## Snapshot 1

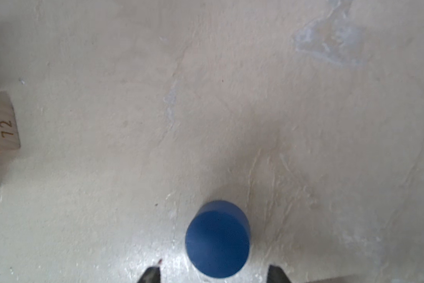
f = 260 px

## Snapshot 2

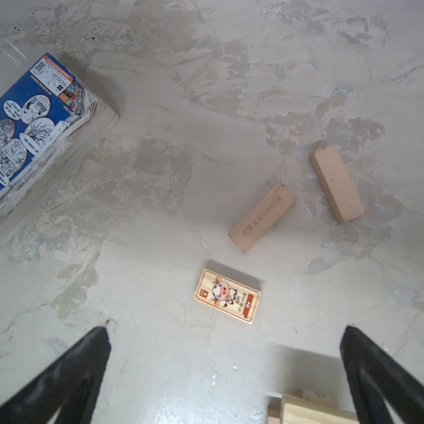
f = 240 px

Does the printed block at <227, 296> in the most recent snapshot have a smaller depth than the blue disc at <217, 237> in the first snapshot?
No.
